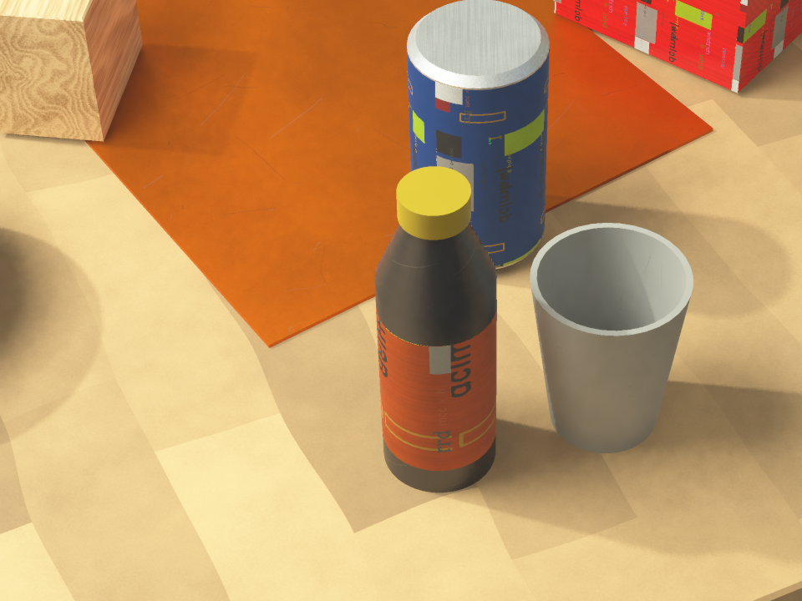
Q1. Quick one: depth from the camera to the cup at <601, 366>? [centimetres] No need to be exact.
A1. 88 cm

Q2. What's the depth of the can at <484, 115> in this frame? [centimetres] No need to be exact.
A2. 94 cm

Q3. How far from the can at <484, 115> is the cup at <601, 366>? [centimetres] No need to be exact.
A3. 14 cm

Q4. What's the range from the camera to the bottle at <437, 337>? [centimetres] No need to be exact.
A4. 85 cm

